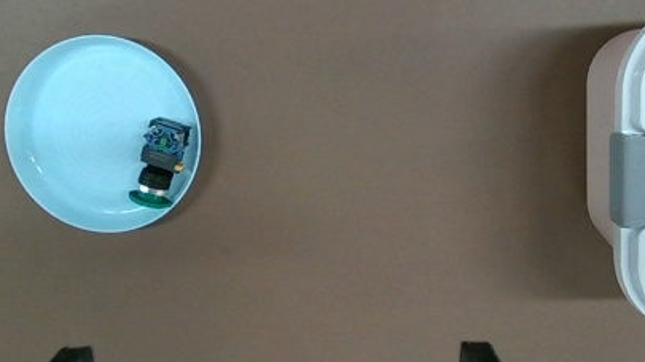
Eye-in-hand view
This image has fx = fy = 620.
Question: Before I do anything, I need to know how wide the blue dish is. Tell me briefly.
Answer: Best guess: 0.182 m.

